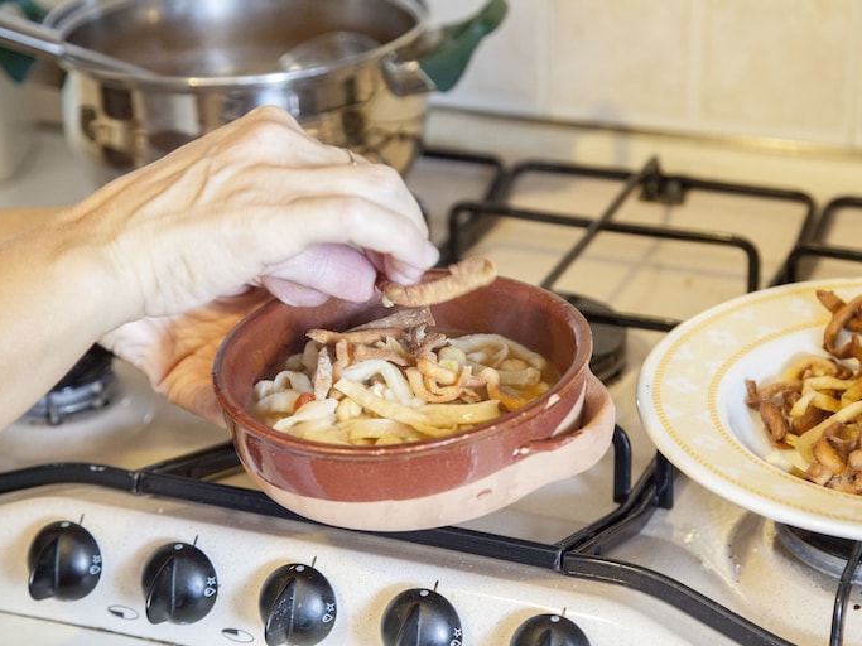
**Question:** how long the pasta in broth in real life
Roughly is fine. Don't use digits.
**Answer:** Thirteen centimetres.

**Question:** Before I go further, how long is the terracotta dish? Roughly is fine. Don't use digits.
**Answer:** Fifteen centimetres.

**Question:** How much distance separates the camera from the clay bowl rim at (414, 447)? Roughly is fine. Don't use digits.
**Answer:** Seventy-eight centimetres.

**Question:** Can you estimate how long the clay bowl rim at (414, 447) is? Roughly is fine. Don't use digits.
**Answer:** Fifteen centimetres.

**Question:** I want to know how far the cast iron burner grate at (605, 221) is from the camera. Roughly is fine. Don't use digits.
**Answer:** One hundred twelve centimetres.

